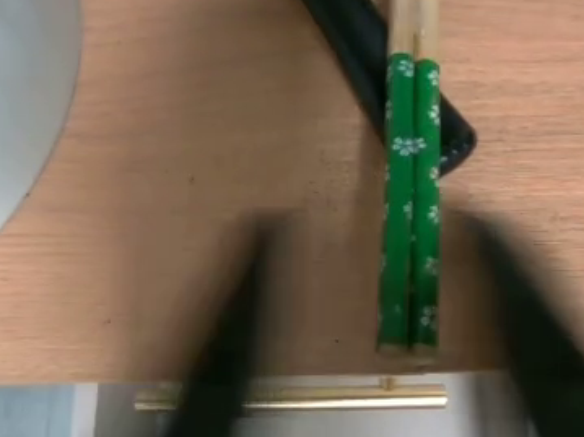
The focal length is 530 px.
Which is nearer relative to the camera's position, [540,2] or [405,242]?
[405,242]

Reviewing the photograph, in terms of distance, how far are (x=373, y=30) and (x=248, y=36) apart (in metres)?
0.038

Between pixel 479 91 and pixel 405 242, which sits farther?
pixel 479 91

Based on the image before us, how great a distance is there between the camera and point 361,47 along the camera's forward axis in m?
0.149

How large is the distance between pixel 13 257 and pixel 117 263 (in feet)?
0.100

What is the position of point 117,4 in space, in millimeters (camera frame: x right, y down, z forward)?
(-53, -66, 170)

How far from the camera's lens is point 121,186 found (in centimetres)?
15.6

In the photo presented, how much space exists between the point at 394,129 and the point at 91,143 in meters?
0.089

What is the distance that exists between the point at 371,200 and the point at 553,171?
5.1 cm

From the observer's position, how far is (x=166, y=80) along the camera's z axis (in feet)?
0.533

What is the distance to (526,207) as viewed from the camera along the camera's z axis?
5.41 inches

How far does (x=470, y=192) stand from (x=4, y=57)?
12.3cm

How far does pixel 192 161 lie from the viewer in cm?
15.5

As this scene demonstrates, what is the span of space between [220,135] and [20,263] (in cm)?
6.7

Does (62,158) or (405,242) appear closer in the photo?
(405,242)

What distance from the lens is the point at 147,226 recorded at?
0.501ft

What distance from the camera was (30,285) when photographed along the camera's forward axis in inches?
6.05

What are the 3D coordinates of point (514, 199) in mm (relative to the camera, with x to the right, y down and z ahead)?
(60, -5, 138)

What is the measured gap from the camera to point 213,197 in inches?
5.99

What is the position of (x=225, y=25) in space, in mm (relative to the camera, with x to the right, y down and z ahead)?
(-20, -58, 164)

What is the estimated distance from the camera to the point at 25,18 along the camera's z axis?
0.469 feet
